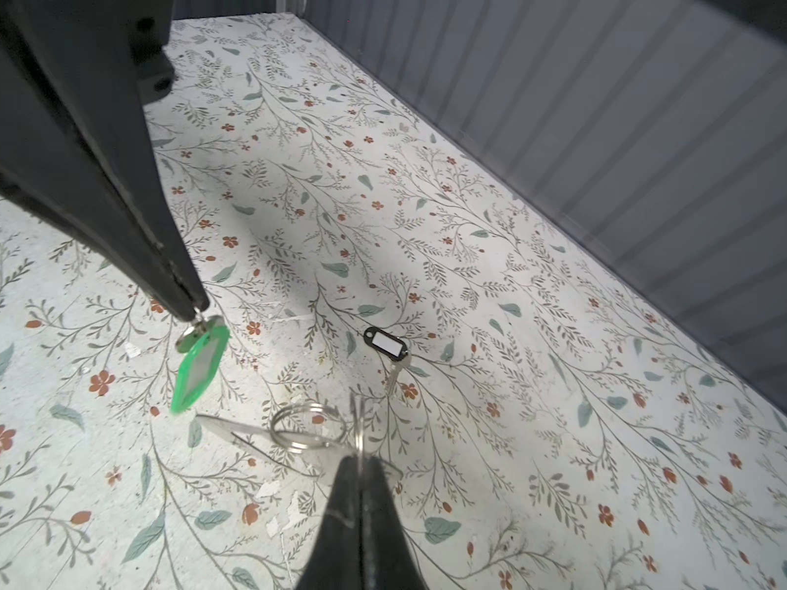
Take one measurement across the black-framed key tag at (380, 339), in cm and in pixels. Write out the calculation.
Actual span ≈ 4.9 cm
Edge pixels: (365, 330), (406, 355)
Apparent span = √((406 - 365)² + (355 - 330)²) = 48 px
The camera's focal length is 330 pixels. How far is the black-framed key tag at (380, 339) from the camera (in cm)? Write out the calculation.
Distance from the camera = focal length × actual span / apparent span = 330 × 4.9 / 48 = 33.7 cm
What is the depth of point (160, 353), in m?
0.289
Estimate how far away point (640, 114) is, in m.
0.439
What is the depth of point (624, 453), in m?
0.351
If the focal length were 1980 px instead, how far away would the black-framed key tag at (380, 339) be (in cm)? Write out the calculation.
Distance from the camera = focal length × actual span / apparent span = 1980 × 4.9 / 48 = 202.1 cm
